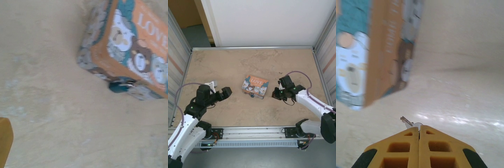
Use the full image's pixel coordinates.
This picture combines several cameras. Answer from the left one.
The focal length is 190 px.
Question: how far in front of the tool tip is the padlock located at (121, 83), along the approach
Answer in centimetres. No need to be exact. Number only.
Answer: 18

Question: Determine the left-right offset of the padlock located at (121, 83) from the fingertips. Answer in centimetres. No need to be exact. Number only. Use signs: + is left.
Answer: -3

